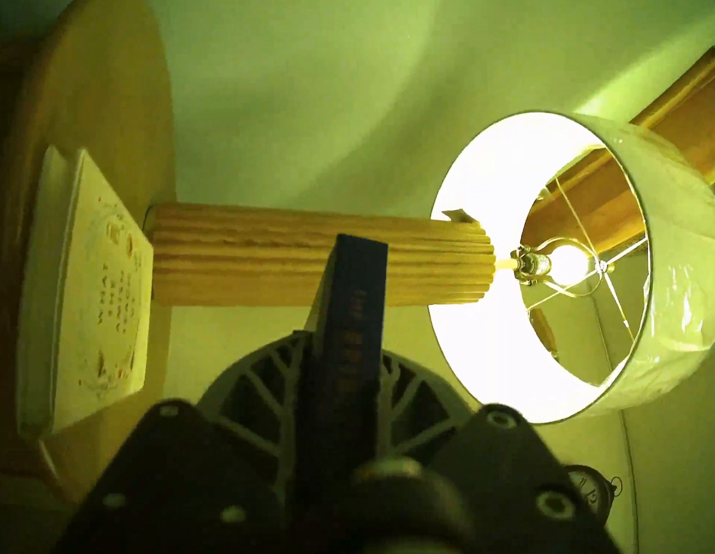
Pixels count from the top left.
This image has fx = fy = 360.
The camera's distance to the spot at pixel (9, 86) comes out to 14 cm.
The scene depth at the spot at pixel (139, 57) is 28 cm.
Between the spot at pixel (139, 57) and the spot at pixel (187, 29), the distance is 26 cm.
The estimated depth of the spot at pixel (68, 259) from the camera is 14 cm.
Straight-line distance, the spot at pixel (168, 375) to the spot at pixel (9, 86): 106 cm.
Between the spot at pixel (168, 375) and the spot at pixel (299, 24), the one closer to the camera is the spot at pixel (299, 24).
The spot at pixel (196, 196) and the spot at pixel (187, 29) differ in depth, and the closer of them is the spot at pixel (187, 29).
